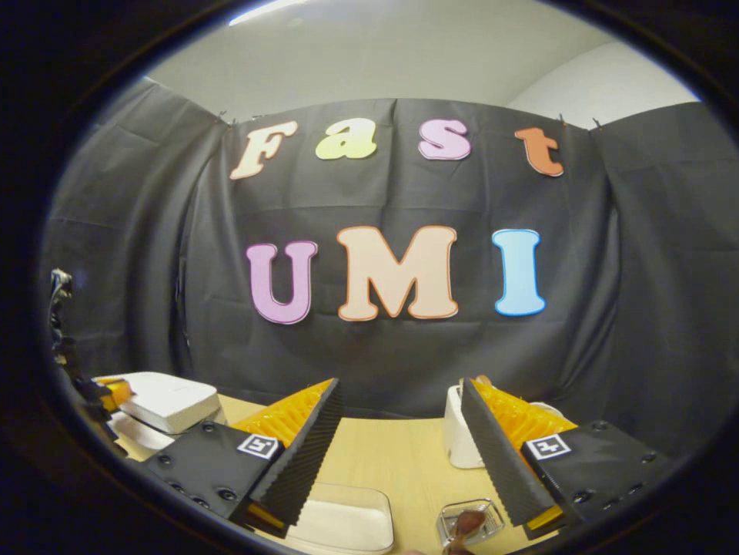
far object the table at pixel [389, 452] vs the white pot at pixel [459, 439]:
the table
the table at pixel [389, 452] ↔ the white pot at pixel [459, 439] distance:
21.5 centimetres
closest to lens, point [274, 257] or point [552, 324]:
point [552, 324]
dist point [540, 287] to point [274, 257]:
88.4 centimetres
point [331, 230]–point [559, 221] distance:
80.5 centimetres
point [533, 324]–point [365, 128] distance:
105.0 centimetres
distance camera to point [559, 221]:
67.8 centimetres
